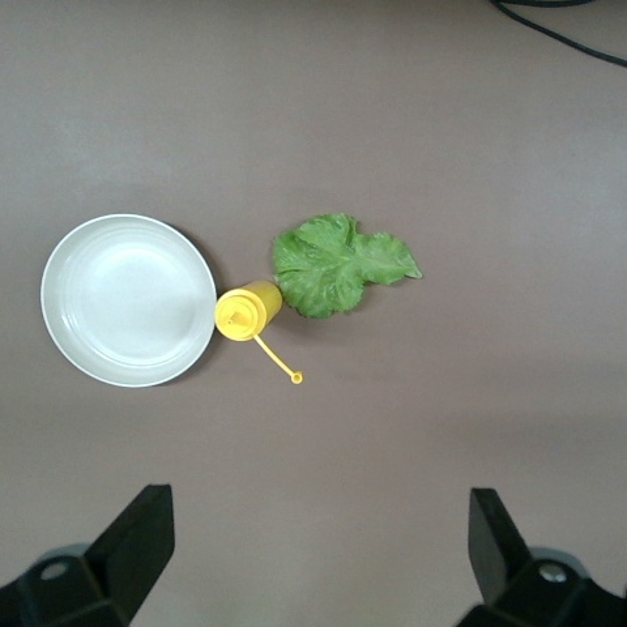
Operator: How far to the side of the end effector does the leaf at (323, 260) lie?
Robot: 27 mm to the left
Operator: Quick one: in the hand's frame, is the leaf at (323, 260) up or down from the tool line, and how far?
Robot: 74 mm up
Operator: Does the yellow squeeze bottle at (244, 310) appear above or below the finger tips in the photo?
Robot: above
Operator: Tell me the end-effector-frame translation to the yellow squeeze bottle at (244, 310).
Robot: 89 mm to the left; 31 mm up; 292 mm forward
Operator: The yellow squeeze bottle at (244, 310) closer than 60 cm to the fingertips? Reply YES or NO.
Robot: YES
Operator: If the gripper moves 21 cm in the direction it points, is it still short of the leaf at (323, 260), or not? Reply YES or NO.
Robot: YES
